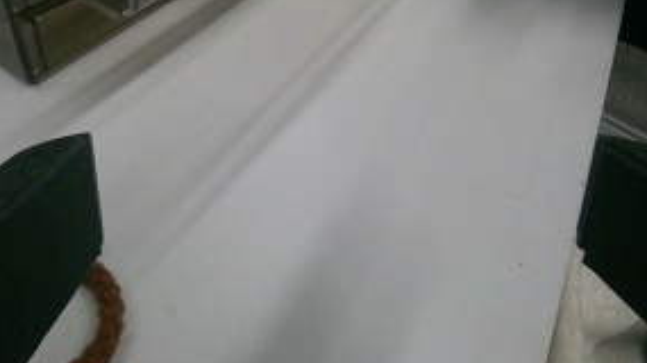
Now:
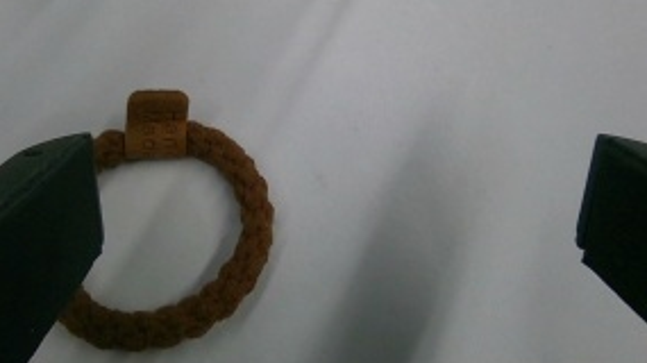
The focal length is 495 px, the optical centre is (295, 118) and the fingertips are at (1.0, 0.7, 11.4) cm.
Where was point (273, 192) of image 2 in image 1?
[129, 314]
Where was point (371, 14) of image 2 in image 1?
[242, 195]
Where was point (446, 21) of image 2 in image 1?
[300, 205]
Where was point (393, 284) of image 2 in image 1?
out of view
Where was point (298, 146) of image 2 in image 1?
[161, 282]
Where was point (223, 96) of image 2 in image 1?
[114, 239]
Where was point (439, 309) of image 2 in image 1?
out of view
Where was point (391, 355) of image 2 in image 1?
out of view
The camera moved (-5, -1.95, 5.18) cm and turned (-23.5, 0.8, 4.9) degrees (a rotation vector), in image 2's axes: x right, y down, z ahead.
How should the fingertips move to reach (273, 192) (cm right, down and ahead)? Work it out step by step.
Same point in image 1: (129, 314)
Lens distortion: small
Without the rotation = (129, 314) rotated by (23.5, -0.8, -4.9) degrees = (142, 115)
Parallax in x = 142 - 273 = -131 px
Pixels from centre = 142 - 295 = -153 px
Depth = (focal length * move right - pixels from centre * move ahead) / parallax = (495 * (-5) - (-153) * 5.18) / (-131) = (-2475 - (-792.54)) / (-131) = -1682.46 / (-131) = 12.8 cm
Right of the camera = (x - centre x) * depth / focal length = (273 - 295) * 12.8 / 495 = -0.6 cm
Down from the camera = (y - centre y) * depth / focal length = (192 - 118) * 12.8 / 495 = 1.9 cm
From the fingertips = (right, down, depth) - fingertips = (-0.6, 1.9, 12.8) - (1.0, 0.7, 11.4) = (-1.6, 1.2, 1.4) cm
Would closing now pinch that exact spot? maybe
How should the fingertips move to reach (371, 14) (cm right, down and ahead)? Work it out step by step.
Same point in image 1: (242, 195)
Lens distortion: small
Without the rotation = (242, 195) rotated by (23.5, -0.8, -4.9) degrees = (232, -7)
Parallax in x = 232 - 371 = -139 px
Pixels from centre = 232 - 295 = -63 px
Depth = (focal length * move right - pixels from centre * move ahead) / parallax = (495 * (-5) - (-63) * 5.18) / (-139) = (-2475 - (-326.34)) / (-139) = -2148.66 / (-139) = 15.5 cm
Right of the camera = (x - centre x) * depth / focal length = (371 - 295) * 15.5 / 495 = 2.4 cm
Down from the camera = (y - centre y) * depth / focal length = (14 - 118) * 15.5 / 495 = -3.3 cm
From the fingertips = (right, down, depth) - fingertips = (2.4, -3.3, 15.5) - (1.0, 0.7, 11.4) = (1.4, -4.0, 4.1) cm
Would closing now pinch that exact spot? no
